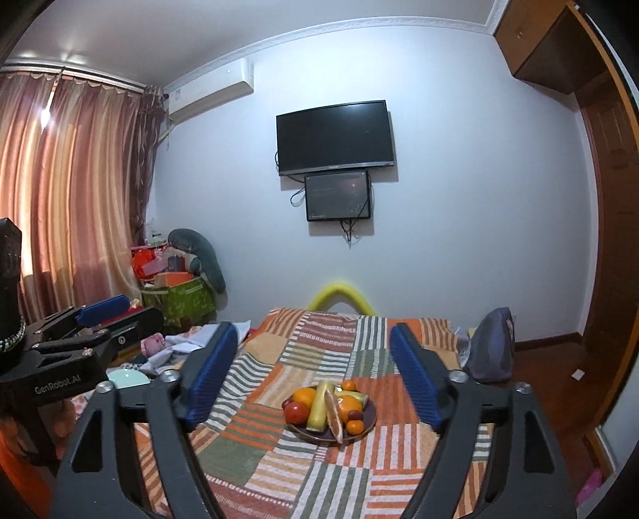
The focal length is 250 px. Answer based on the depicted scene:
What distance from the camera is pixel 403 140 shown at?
1.31 metres

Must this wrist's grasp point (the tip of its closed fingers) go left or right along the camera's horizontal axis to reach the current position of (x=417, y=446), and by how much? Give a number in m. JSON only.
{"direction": "right", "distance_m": 0.190}

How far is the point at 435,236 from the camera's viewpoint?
53.67 inches

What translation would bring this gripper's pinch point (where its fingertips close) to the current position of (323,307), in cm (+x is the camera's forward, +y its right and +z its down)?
(149.9, 7.3, 24.6)

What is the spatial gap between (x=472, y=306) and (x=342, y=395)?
1.35 m

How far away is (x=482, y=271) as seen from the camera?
4.278ft

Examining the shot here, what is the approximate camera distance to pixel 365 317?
854 millimetres

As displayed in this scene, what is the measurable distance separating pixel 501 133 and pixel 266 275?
1926mm

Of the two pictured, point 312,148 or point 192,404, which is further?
point 312,148

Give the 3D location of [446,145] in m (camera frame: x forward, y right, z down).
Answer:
(1.229, 0.824, -0.729)

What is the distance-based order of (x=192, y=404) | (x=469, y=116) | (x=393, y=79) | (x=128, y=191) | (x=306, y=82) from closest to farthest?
(x=192, y=404) → (x=469, y=116) → (x=393, y=79) → (x=306, y=82) → (x=128, y=191)

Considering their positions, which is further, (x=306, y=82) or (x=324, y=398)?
(x=306, y=82)

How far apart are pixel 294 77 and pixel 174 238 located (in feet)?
5.05

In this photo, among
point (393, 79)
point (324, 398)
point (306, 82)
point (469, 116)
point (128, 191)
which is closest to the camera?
point (324, 398)

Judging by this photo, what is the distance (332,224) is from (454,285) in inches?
34.51

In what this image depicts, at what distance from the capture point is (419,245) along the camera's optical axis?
140.4cm

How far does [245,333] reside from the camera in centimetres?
107.8

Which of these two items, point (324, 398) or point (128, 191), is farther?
point (128, 191)

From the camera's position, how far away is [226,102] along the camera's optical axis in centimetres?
159.2

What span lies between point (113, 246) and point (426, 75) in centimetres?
254.1

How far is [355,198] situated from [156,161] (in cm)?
192.5

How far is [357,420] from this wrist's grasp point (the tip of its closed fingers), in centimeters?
36.9

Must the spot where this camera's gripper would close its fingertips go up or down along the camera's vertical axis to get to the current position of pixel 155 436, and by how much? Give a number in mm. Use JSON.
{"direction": "down", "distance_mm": 22}

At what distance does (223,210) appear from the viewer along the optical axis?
1.75m

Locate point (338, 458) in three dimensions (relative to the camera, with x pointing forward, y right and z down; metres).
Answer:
(0.334, 0.046, 0.339)

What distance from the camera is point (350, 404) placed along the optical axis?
41.5 cm

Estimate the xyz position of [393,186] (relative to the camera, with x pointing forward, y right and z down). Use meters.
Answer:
(1.386, 0.489, -0.471)
